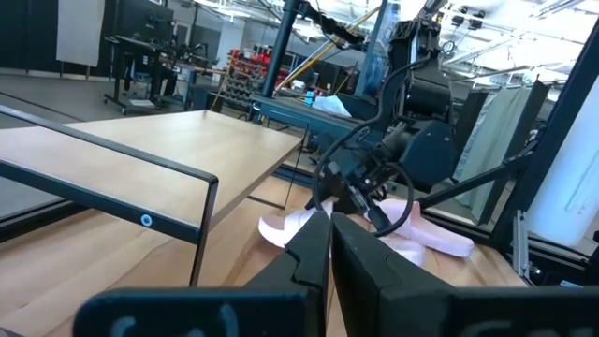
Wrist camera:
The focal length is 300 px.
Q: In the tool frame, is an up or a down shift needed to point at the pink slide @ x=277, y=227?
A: The gripper should go down.
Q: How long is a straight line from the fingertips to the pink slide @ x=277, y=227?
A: About 30 centimetres from the pink slide @ x=277, y=227.
